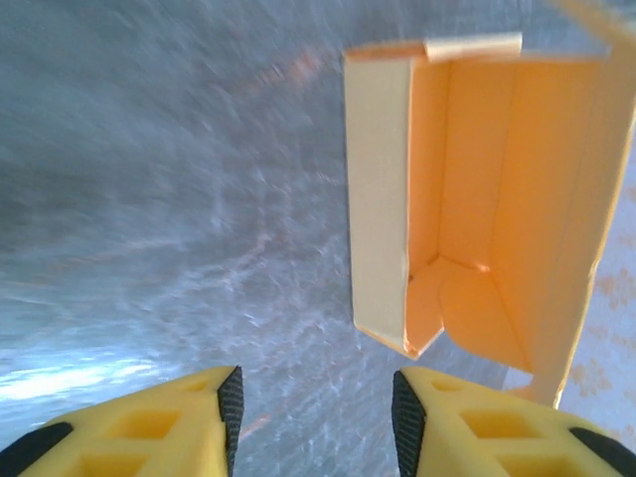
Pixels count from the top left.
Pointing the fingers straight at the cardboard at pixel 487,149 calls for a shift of 10 centimeters right and 2 centimeters up.
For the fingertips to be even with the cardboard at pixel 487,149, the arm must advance 17 centimeters.
